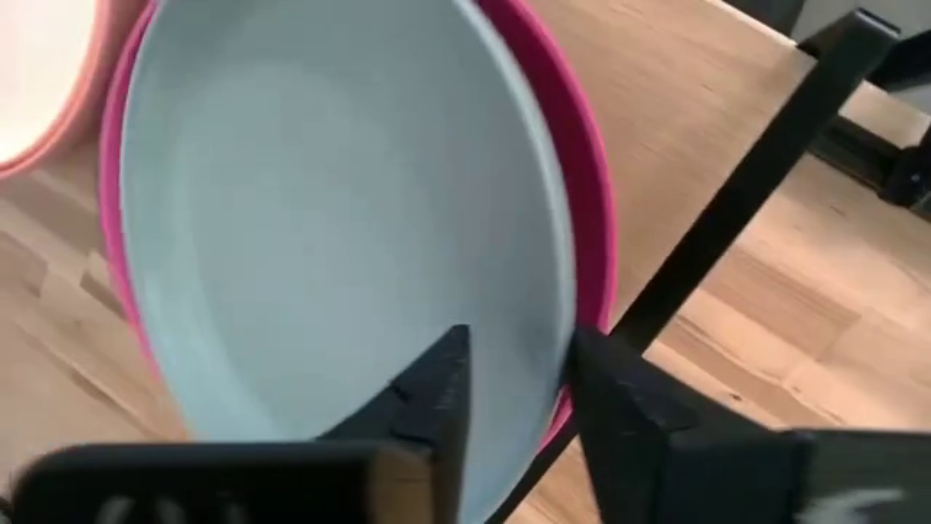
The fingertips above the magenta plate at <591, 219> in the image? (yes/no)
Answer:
no
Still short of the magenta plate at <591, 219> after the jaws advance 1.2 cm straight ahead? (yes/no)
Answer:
yes
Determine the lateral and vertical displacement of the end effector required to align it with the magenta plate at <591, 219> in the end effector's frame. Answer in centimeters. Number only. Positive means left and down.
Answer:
[-2.1, -2.2]
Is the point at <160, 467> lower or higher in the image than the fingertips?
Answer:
lower
